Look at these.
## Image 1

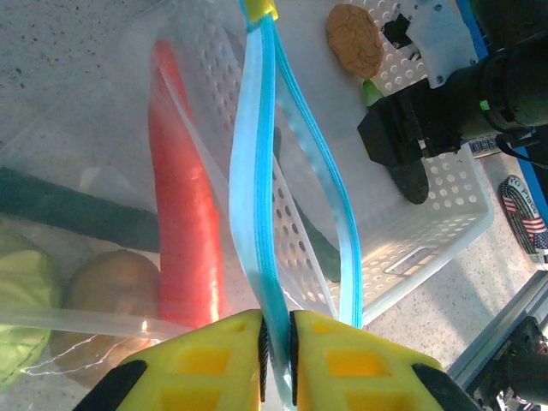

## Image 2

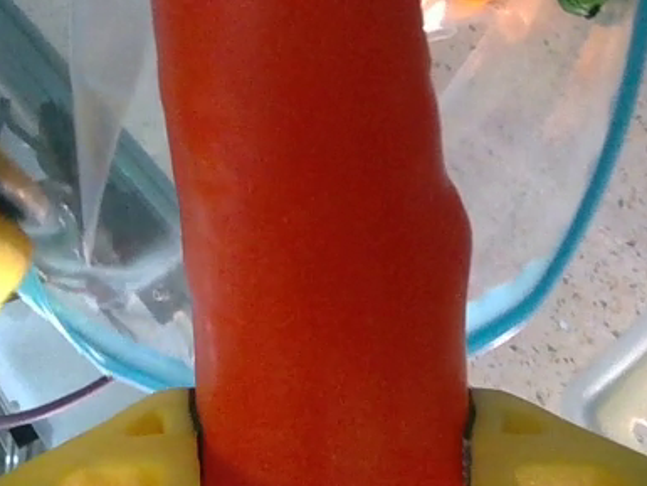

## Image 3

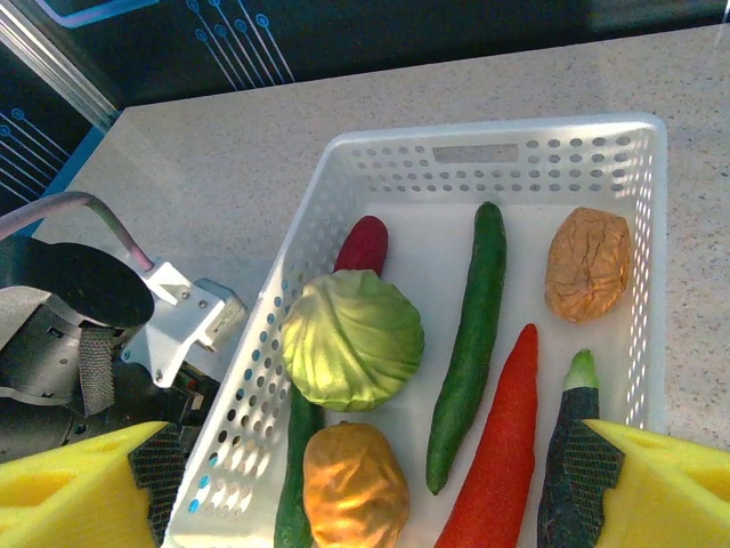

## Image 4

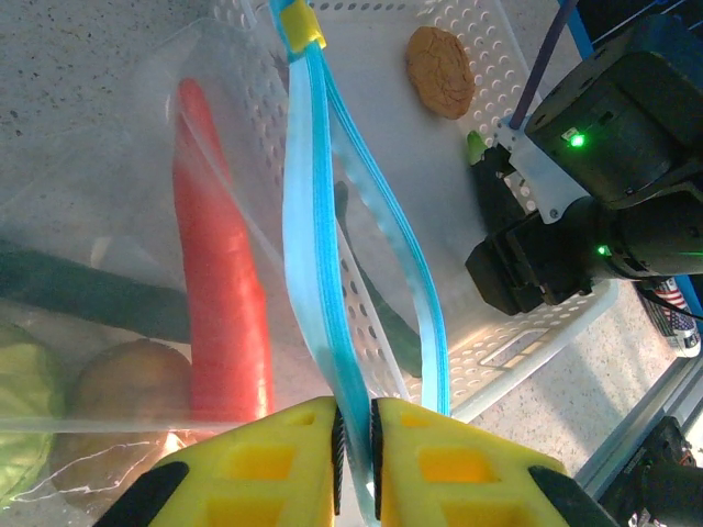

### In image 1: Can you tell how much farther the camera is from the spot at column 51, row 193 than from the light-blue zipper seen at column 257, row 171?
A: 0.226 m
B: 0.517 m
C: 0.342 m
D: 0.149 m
D

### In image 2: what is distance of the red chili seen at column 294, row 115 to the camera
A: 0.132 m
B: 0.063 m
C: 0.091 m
B

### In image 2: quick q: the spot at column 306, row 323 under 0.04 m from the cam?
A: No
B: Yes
A

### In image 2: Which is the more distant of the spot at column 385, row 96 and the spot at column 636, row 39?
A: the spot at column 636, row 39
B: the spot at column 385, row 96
A

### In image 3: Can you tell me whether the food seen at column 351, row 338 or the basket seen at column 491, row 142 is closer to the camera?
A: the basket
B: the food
B

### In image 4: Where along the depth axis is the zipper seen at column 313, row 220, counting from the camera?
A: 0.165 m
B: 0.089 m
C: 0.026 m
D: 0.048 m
B

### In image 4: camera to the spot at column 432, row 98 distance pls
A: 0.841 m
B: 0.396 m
B

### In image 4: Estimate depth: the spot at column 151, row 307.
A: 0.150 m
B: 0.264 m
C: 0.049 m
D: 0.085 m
B

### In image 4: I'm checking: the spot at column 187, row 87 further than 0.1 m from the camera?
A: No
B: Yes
B

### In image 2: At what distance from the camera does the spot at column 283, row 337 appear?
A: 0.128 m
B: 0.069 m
B

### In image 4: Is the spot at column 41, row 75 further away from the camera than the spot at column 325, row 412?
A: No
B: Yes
B

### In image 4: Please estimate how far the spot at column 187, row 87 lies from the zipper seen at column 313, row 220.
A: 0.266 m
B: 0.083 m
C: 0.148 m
A

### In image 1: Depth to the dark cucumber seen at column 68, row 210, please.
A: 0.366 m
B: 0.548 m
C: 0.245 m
C

